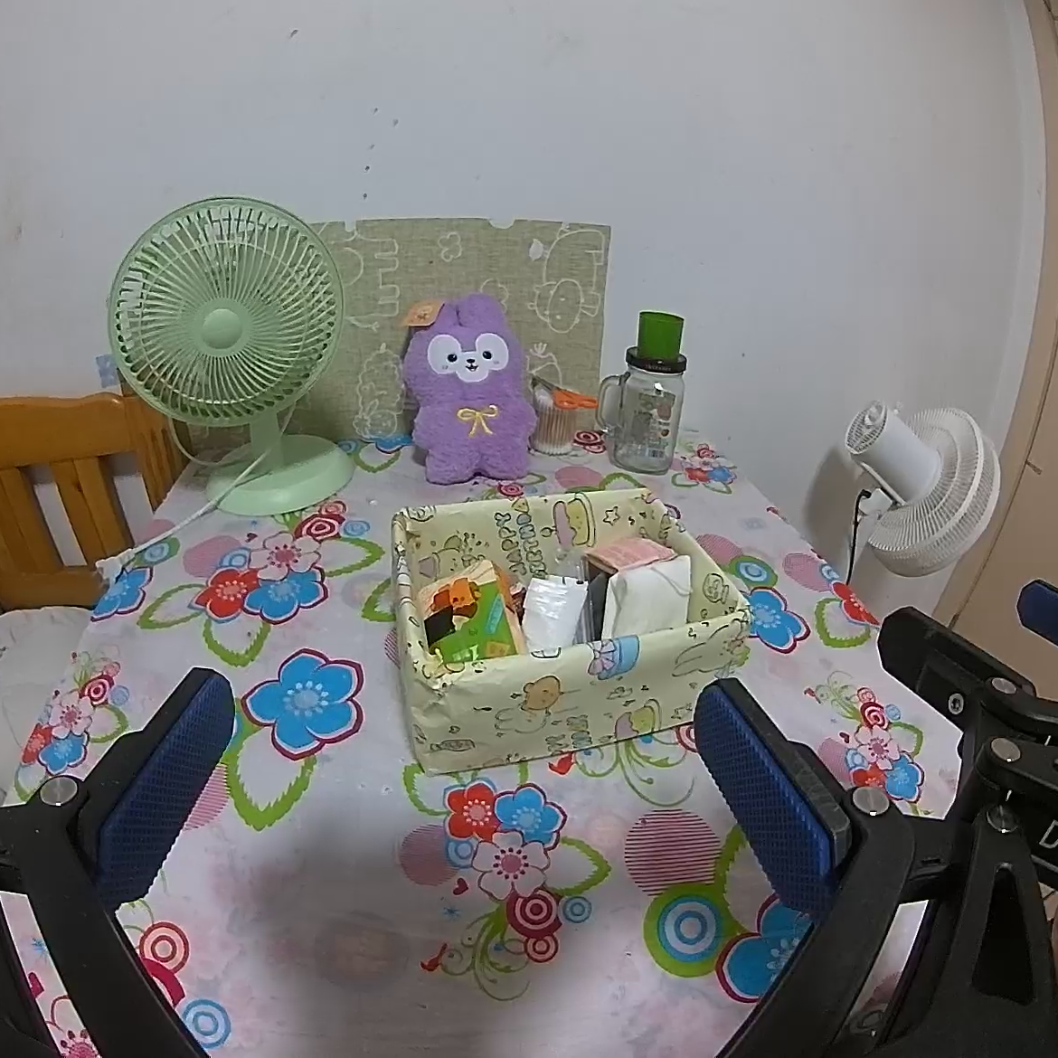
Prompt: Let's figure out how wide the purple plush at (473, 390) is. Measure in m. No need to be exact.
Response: 0.12 metres

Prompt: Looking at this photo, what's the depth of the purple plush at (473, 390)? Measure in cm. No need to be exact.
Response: 59 centimetres

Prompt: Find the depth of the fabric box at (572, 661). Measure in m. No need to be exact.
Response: 0.26 metres

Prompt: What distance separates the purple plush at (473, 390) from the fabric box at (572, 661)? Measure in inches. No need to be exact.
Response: 15 inches

